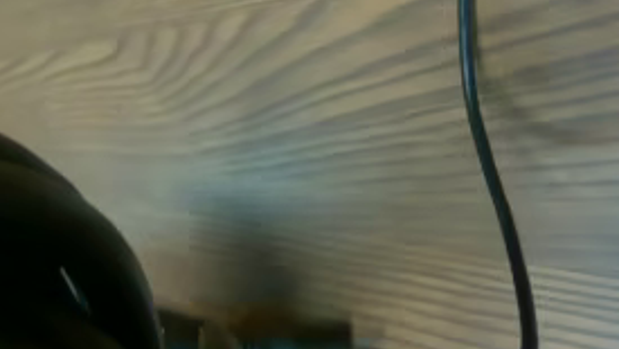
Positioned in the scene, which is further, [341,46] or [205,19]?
[205,19]

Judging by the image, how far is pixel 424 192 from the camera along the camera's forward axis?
337 millimetres

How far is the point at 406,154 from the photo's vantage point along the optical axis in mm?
334

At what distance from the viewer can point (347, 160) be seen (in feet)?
1.18

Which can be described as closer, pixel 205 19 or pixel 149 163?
pixel 205 19

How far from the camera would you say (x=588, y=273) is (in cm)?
29.9

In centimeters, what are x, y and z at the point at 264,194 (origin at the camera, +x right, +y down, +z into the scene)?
(-2.6, 1.1, 41.4)

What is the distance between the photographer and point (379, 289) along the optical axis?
381mm

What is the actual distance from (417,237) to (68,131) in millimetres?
319

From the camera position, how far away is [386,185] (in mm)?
350

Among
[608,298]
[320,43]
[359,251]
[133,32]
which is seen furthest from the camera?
[133,32]

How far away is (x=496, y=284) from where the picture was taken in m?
0.33

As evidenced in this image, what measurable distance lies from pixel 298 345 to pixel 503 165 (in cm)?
19.1

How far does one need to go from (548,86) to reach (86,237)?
8.97 inches

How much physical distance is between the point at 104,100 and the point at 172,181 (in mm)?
81

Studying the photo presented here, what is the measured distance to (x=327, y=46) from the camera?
339mm

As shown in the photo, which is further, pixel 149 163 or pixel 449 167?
pixel 149 163

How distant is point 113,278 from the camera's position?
85 millimetres

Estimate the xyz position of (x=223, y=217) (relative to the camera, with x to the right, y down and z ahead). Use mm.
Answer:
(-53, 26, 451)

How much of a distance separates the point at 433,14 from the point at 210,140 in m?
0.18

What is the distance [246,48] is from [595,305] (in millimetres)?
193

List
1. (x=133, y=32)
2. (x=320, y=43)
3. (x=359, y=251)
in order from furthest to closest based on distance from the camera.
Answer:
(x=133, y=32) → (x=359, y=251) → (x=320, y=43)

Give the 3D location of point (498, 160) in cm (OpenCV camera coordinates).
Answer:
(7.2, -0.6, 30.4)
